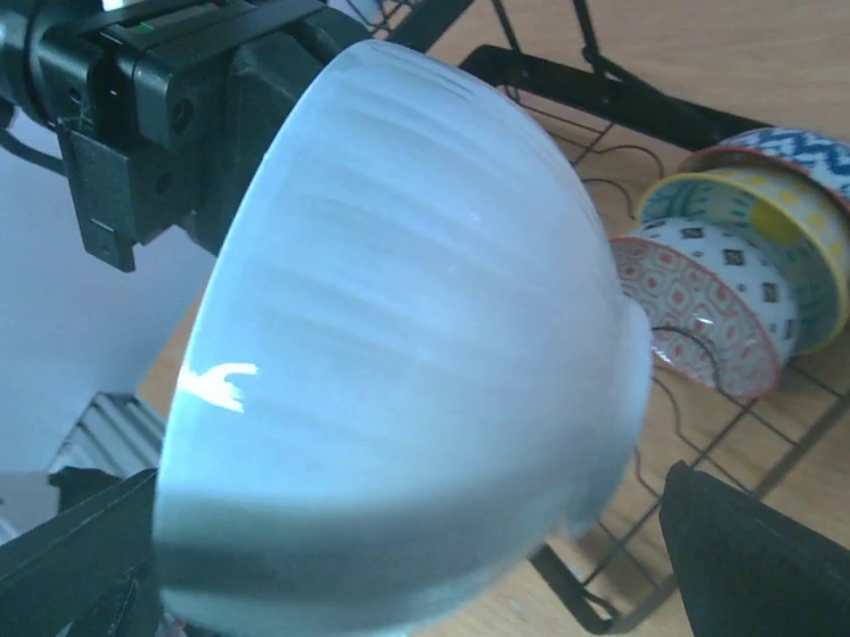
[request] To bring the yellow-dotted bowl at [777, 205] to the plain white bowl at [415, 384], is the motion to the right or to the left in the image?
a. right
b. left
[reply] b. left
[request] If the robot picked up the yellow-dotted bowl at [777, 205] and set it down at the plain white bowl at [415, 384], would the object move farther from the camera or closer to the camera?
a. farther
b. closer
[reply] b. closer
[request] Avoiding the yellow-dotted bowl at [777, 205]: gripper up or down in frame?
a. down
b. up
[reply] a. down
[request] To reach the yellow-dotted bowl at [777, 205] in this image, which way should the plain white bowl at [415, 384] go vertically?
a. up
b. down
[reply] a. up
